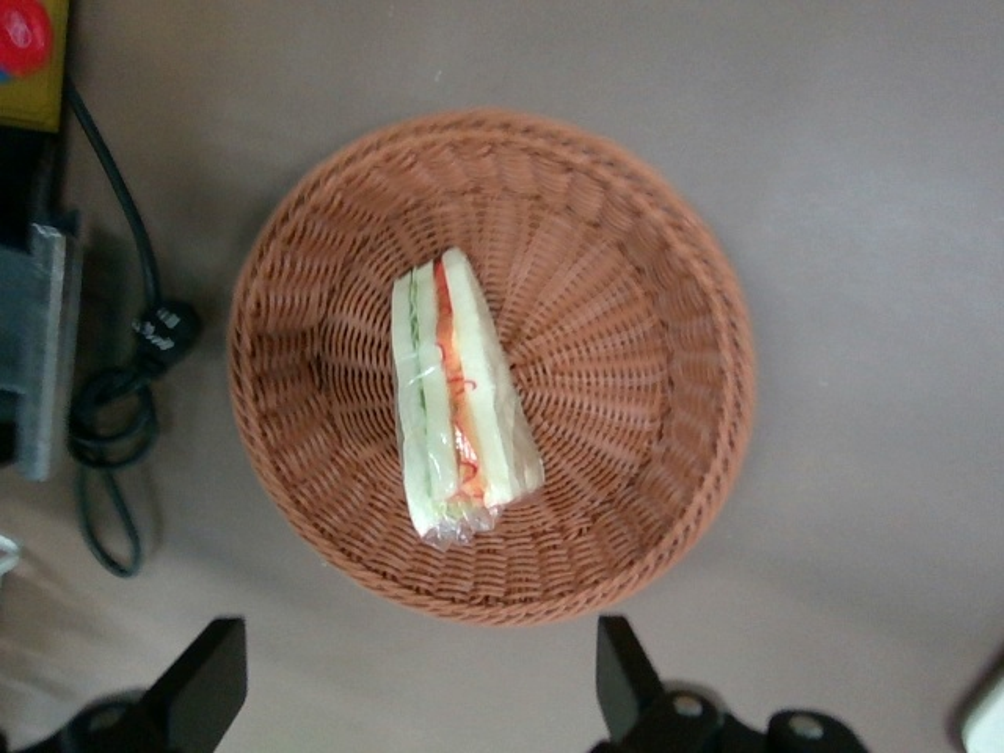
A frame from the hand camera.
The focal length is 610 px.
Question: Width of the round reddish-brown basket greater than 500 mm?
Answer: No

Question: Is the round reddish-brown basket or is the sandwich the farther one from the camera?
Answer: round reddish-brown basket

